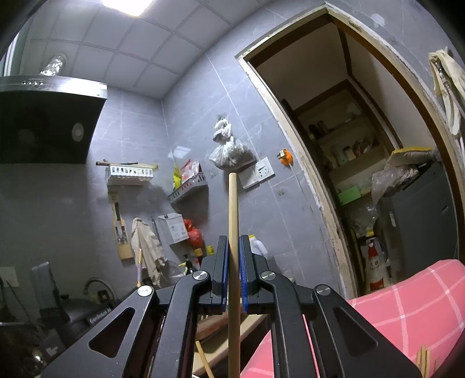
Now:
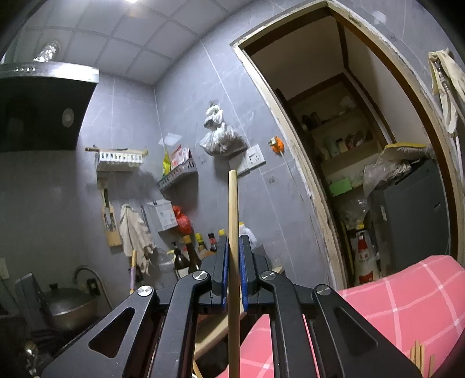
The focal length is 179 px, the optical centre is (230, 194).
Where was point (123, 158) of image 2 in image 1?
[133, 173]
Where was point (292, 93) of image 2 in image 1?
[298, 102]
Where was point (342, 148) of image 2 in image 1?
[350, 156]
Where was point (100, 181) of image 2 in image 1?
[111, 195]
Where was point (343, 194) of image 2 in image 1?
[352, 202]
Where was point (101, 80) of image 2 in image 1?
[110, 94]
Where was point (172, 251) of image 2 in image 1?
[184, 264]
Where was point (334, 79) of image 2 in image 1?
[339, 86]
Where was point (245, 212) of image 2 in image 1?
[255, 224]
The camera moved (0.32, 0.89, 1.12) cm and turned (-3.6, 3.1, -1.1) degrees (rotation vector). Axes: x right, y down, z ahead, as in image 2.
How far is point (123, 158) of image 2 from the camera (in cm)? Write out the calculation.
In image 1: (133, 173)
Lens distortion: too large to triangulate
Depth ≈ 76.0 cm
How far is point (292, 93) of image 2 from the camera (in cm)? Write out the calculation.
In image 1: (298, 102)
Lens distortion: too large to triangulate
Depth ≈ 179.9 cm
